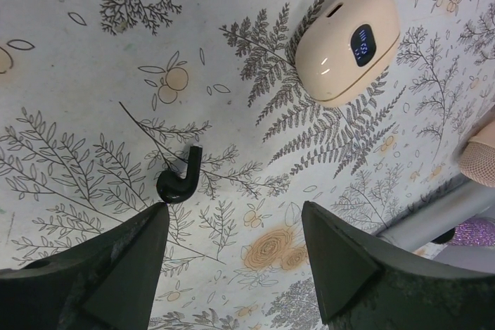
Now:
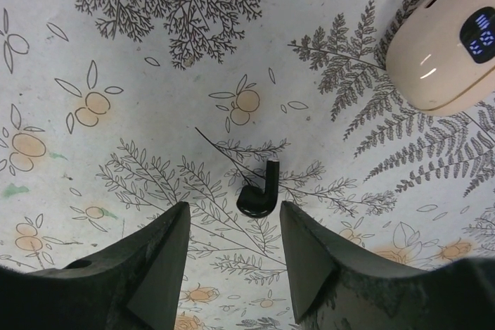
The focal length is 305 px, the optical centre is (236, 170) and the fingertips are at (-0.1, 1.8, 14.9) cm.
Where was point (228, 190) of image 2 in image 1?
[147, 173]
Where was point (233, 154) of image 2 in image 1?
[156, 134]
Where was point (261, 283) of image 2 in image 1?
[170, 274]
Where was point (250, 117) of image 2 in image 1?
[178, 96]
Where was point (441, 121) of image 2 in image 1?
[324, 114]
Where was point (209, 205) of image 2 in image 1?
[125, 191]
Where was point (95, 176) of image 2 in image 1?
out of view
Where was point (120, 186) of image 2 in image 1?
[14, 170]
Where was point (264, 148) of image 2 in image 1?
[187, 129]
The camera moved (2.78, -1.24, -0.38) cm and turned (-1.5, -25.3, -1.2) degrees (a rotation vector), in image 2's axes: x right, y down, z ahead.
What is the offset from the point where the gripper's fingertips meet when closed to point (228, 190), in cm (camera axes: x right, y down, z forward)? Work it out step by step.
In image 1: (147, 173)
Lens distortion: small
Corrected for the turn = (147, 173) rotated by (1.5, 25.3, 1.2) degrees = (285, 165)
Disparity in x = 285 − 228 = 57 px
Pixels from centre = 285 − 236 = 49 px
Depth = (focal length × move right − pixels from centre × move ahead) ÷ disparity = (305 × 2.78 − 49 × (-0.38)) ÷ 57 = (847.9 − (-18.62)) ÷ 57 = 866.52 ÷ 57 = 15.2 cm
Right of the camera = (x − centre x) × depth ÷ focal length = (228 − 236) × 15.2 ÷ 305 = -0.4 cm
Down from the camera = (y − centre y) × depth ÷ focal length = (190 − 170) × 15.2 ÷ 305 = 1.0 cm
Offset = (right, down, depth) − fingertips = (-0.4, 1.0, 15.2) − (-0.1, 1.8, 14.9) = (-0.3, -0.8, 0.3) cm
Between the fingers? maybe
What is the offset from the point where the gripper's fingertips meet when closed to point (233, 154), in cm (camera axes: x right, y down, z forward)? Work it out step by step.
In image 1: (156, 134)
Lens distortion: small
Corrected for the turn = (156, 134) rotated by (1.5, 25.3, 1.2) degrees = (294, 126)
Disparity in x = 294 − 233 = 61 px
Pixels from centre = 294 − 236 = 58 px
Depth = (focal length × move right − pixels from centre × move ahead) ÷ disparity = (305 × 2.78 − 58 × (-0.38)) ÷ 61 = (847.9 − (-22.04)) ÷ 61 = 869.94 ÷ 61 = 14.3 cm
Right of the camera = (x − centre x) × depth ÷ focal length = (233 − 236) × 14.3 ÷ 305 = -0.1 cm
Down from the camera = (y − centre y) × depth ÷ focal length = (154 − 170) × 14.3 ÷ 305 = -0.8 cm
Offset = (right, down, depth) − fingertips = (-0.1, -0.8, 14.3) − (-0.1, 1.8, 14.9) = (0.0, -2.6, -0.6) cm
Between the fingers? no
